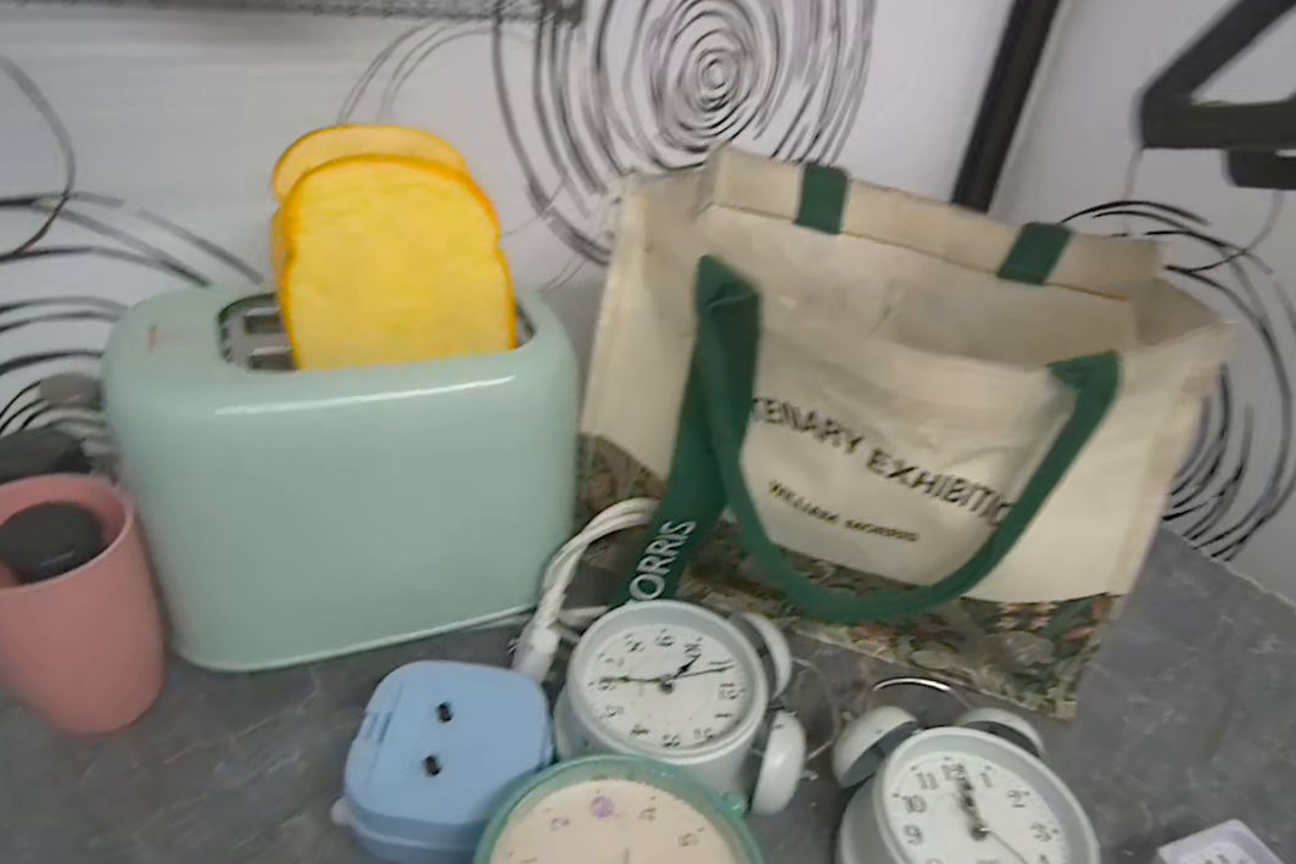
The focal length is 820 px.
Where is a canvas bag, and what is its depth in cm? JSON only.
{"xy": [897, 389], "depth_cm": 36.1}
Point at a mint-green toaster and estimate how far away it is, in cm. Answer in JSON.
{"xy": [361, 501], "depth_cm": 40.3}
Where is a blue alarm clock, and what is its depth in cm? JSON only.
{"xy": [458, 719], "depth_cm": 40.0}
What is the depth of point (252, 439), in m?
0.365
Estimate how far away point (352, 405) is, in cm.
37.6
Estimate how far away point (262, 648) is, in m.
0.428
